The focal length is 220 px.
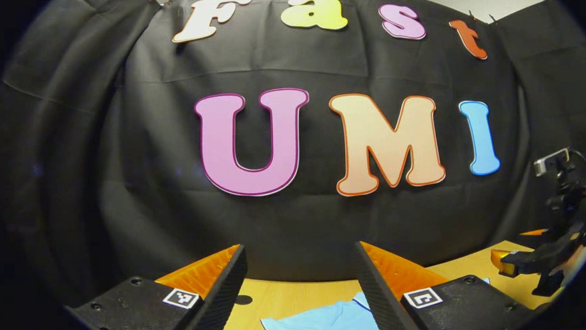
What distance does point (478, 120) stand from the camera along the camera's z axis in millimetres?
479

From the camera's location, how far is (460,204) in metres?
0.481

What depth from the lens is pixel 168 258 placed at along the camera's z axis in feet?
1.686

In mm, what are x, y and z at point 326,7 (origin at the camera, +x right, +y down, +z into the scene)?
(111, -625, 549)

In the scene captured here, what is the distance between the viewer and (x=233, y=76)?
1.789 ft

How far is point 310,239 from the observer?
51.9 centimetres

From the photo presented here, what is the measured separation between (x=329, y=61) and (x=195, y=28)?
52.6 cm

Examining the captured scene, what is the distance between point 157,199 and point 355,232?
0.558 meters

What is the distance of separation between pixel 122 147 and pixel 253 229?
1.679 feet

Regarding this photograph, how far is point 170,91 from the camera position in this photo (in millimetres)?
551

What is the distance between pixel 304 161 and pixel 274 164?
0.242 feet

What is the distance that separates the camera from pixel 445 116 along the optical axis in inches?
19.85

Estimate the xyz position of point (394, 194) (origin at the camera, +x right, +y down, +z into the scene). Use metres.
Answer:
(0.261, 0.090, 0.505)

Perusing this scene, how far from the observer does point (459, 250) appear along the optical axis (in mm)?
462

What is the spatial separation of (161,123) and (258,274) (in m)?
0.571

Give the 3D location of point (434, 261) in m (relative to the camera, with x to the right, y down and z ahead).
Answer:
(0.435, 0.352, 0.493)

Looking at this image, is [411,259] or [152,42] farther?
[152,42]

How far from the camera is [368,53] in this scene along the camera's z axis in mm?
539

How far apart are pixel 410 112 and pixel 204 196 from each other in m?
0.619
